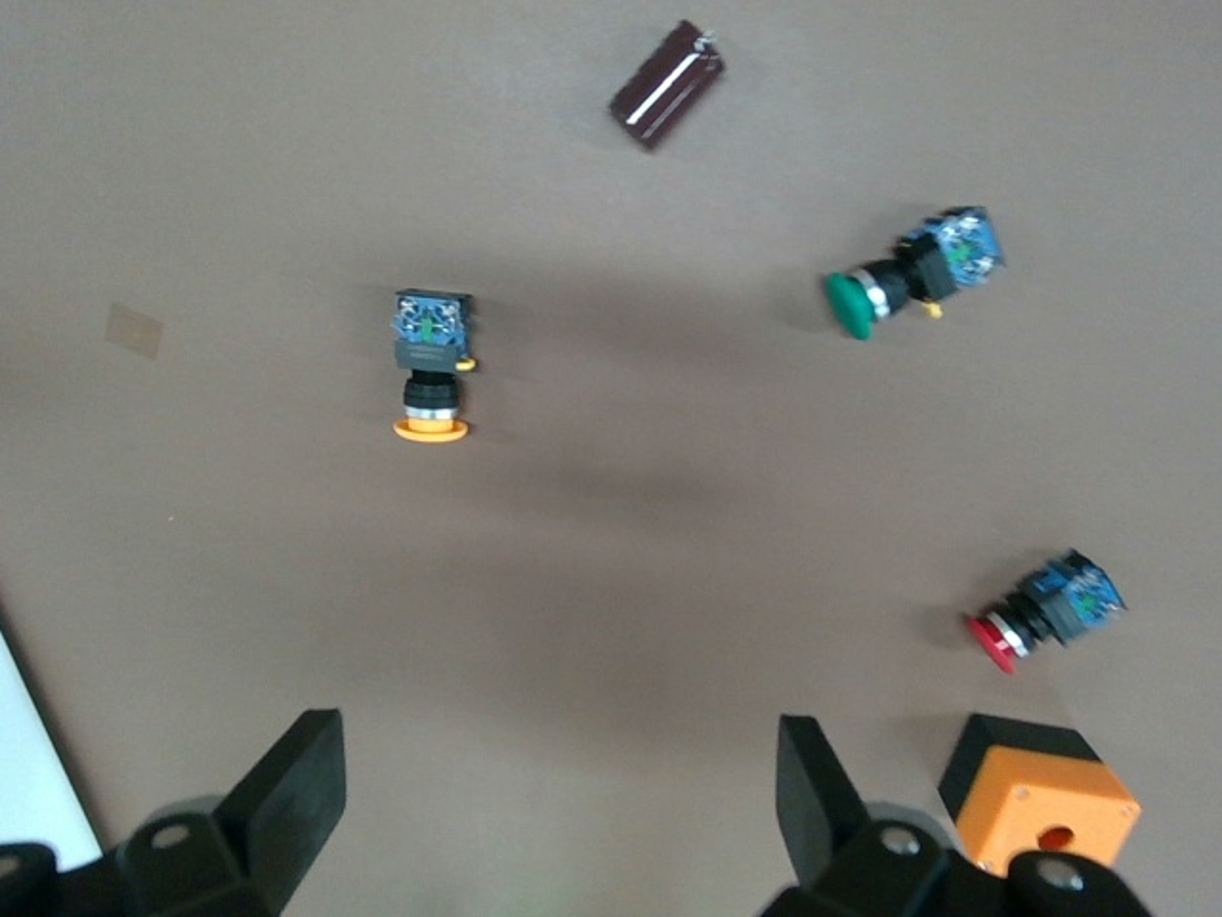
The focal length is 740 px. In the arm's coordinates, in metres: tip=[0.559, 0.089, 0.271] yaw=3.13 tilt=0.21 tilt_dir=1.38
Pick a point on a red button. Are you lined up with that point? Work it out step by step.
Red button: at (1041, 612)
Where the gripper would land: (609, 415)
Gap right in the picture ≈ 0.252 m
Gap up in the picture ≈ -0.114 m
Picture right, in the arm's axes = (cos(yaw), sin(yaw)) = (cos(3.13), sin(3.13)) = (-1.000, 0.012)
Picture up, in the arm's axes = (-sin(yaw), cos(yaw)) = (-0.012, -1.000)
Move = gap right × picture right + gap up × picture up = 0.252 × (-1.000, 0.012) + (-0.114) × (-0.012, -1.000) = (-0.251, 0.117) m
New position = tip + move = (0.559, 0.089) + (-0.251, 0.117) = (0.308, 0.206) m
Distance to move = √((-0.251)² + 0.117²) = 0.277 m
Lined up (within 0.02 m)? 0.277 ≥ 0.02, so no
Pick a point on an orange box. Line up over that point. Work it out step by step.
Orange box: at (1041, 805)
Where the gripper would land: (609, 415)
Gap right in the picture ≈ 0.252 m
Gap up in the picture ≈ -0.221 m
Picture right, in the arm's axes = (cos(yaw), sin(yaw)) = (cos(3.13), sin(3.13)) = (-1.000, 0.012)
Picture up, in the arm's axes = (-sin(yaw), cos(yaw)) = (-0.012, -1.000)
Move = gap right × picture right + gap up × picture up = 0.252 × (-1.000, 0.012) + (-0.221) × (-0.012, -1.000) = (-0.249, 0.224) m
New position = tip + move = (0.559, 0.089) + (-0.249, 0.224) = (0.310, 0.313) m
Distance to move = √((-0.249)² + 0.224²) = 0.335 m
Already lined up (within 0.02 m)? 0.335 ≥ 0.02, so no
